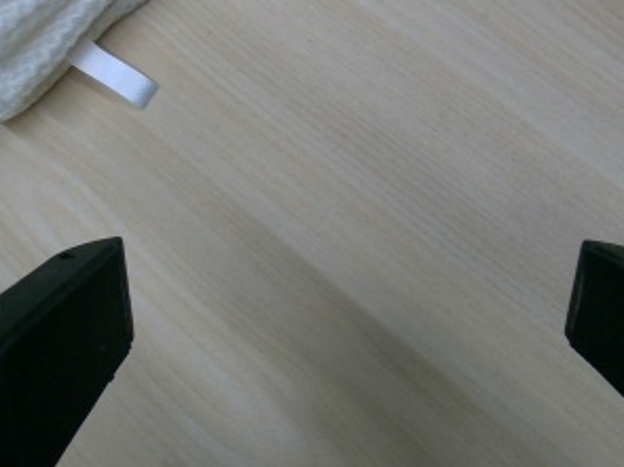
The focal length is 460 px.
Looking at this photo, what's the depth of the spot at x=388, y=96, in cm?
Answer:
15.3
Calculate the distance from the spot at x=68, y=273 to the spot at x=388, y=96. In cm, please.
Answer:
11.5
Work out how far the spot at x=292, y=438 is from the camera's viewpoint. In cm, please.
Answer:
14.1
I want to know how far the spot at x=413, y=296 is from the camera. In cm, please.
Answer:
14.3
